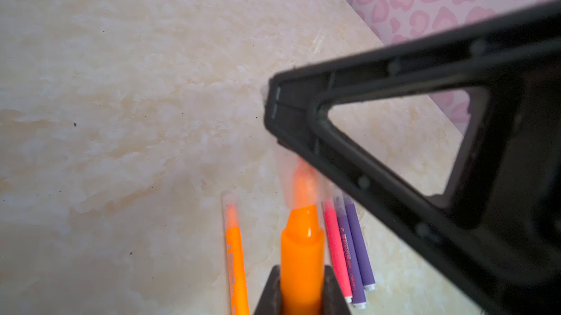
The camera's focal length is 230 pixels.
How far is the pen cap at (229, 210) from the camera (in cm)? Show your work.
Actual size ≈ 4.2 cm
Opposite edges: (228, 191), (231, 227)
Apparent size = sqrt((231 - 228)^2 + (227 - 191)^2) = 36 px
Depth = focal length * actual size / apparent size = 230 * 4.2 / 36 = 26.8 cm
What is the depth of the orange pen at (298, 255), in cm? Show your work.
Actual size ≈ 1.3 cm
Opposite edges: (281, 255), (323, 256)
Apparent size = sqrt((323 - 281)^2 + (256 - 255)^2) = 42 px
Depth = focal length * actual size / apparent size = 230 * 1.3 / 42 = 7.1 cm
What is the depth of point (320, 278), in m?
0.07
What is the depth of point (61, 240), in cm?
19.2
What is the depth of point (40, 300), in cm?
17.1
